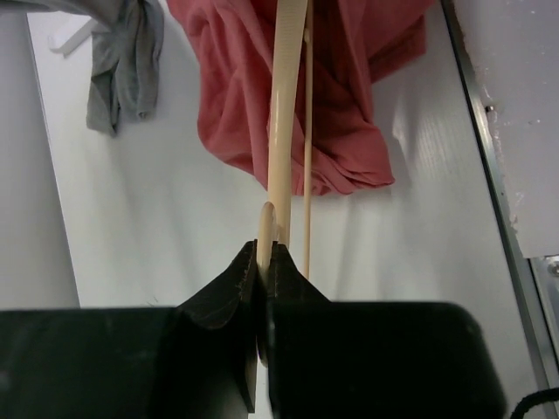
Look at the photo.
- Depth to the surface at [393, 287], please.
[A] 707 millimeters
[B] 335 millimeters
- B
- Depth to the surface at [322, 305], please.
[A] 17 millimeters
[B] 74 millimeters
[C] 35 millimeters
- C
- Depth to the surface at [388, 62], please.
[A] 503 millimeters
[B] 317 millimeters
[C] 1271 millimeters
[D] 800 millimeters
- B
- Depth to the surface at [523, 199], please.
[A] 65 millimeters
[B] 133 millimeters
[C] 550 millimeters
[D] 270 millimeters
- D
